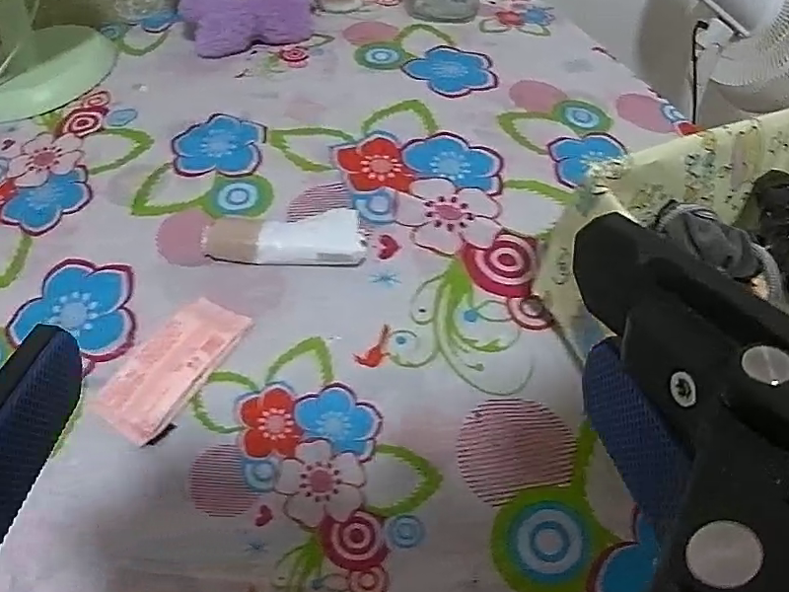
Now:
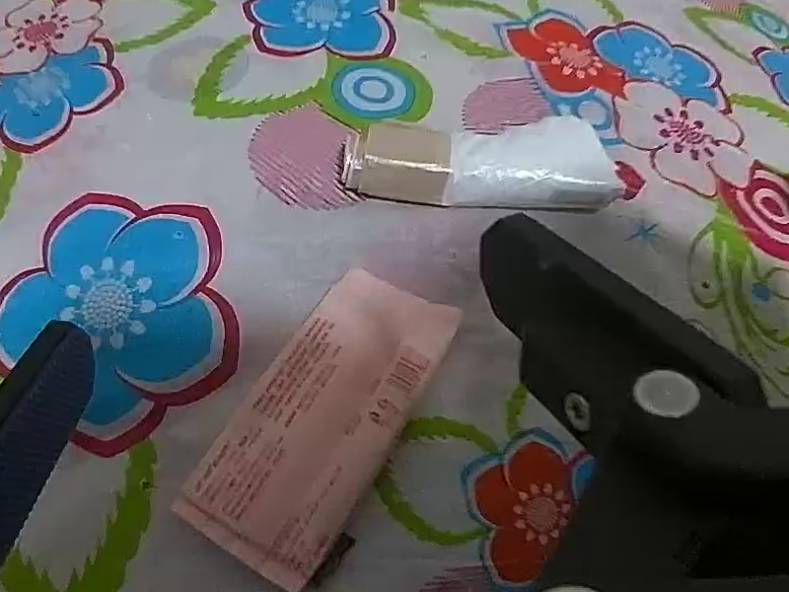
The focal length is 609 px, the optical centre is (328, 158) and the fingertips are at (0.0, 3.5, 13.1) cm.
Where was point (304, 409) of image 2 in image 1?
[157, 361]
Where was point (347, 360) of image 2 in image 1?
[182, 339]
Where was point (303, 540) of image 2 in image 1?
[148, 421]
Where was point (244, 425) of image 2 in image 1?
[128, 368]
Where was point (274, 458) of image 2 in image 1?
[139, 382]
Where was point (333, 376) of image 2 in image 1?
[174, 345]
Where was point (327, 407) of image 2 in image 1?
[168, 359]
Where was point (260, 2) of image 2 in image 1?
[182, 139]
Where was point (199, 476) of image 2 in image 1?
[104, 390]
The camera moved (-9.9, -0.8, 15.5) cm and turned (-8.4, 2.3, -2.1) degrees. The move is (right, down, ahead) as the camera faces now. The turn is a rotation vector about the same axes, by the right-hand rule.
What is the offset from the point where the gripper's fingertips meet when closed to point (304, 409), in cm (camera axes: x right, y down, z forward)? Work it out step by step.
Match in image 1: (157, 361)
Lens distortion: too large to triangulate
Estimated depth ≈ 14.8 cm
Right of the camera ≈ -0.6 cm
Down from the camera ≈ 6.5 cm
Offset = (right, down, depth) - fingertips = (-0.6, 6.5, 14.8) - (0.0, 3.5, 13.1) = (-0.6, 3.0, 1.7) cm
Between the fingers? no
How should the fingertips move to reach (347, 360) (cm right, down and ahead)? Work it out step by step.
Match in image 1: (182, 339)
Lens distortion: too large to triangulate
Estimated depth ≈ 16.1 cm
Right of the camera ≈ 0.5 cm
Down from the camera ≈ 5.6 cm
Offset = (right, down, depth) - fingertips = (0.5, 5.6, 16.1) - (0.0, 3.5, 13.1) = (0.5, 2.1, 3.0) cm
Between the fingers? no
